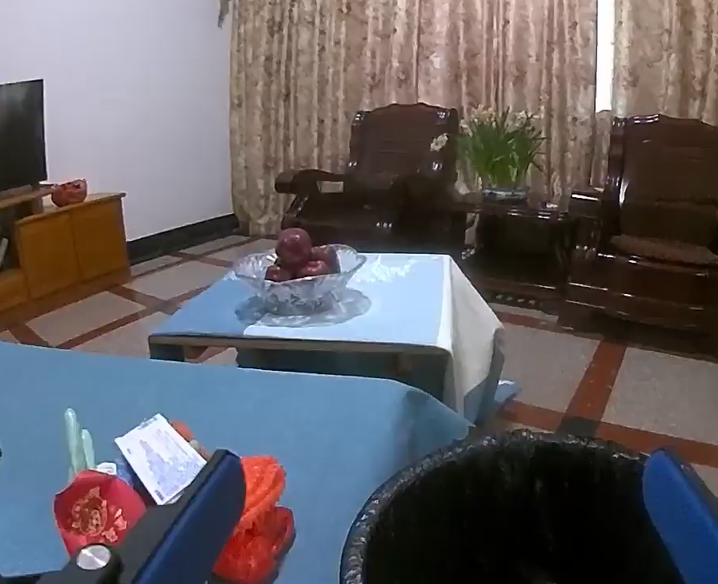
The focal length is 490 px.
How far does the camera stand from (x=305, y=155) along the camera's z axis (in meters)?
3.652

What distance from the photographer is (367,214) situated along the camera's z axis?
2673mm

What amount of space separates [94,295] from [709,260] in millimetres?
3330

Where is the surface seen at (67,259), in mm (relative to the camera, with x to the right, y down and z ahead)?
(-1853, -217, 2705)

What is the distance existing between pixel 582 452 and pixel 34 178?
3224mm

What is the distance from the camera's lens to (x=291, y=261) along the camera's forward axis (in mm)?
944

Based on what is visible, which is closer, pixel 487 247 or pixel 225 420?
pixel 225 420

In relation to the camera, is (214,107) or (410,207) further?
(214,107)

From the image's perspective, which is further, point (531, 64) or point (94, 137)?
point (94, 137)

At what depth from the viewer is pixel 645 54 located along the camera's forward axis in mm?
2091

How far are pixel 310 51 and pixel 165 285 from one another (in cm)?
197.8

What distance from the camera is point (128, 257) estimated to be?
10.183ft

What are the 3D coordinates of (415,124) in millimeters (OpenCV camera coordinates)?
(321, -1019, 2862)

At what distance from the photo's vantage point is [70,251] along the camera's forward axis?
106.83 inches

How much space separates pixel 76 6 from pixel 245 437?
3530 mm

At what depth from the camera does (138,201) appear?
11.325ft

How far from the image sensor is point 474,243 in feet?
8.609

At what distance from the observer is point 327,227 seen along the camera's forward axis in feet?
8.493

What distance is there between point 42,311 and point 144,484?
2.843 meters

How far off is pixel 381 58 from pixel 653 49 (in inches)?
68.68

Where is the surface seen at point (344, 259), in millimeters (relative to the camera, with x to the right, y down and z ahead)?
(-30, -67, 1009)

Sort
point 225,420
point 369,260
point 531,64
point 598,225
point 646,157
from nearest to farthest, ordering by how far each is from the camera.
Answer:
point 225,420 → point 369,260 → point 598,225 → point 646,157 → point 531,64

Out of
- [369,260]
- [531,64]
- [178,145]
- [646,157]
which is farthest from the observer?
[178,145]
